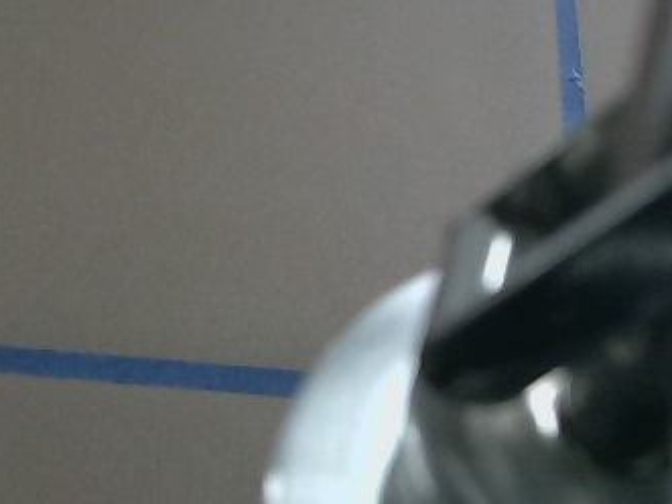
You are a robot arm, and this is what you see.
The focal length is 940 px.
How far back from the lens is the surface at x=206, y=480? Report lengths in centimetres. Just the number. 25.5
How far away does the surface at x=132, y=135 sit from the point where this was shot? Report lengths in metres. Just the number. 0.366
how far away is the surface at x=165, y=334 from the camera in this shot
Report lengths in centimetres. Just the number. 29.3
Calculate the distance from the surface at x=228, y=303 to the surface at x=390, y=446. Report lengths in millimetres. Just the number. 168
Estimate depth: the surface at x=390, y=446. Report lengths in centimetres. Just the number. 14.0
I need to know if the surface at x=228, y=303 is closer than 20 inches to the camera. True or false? True
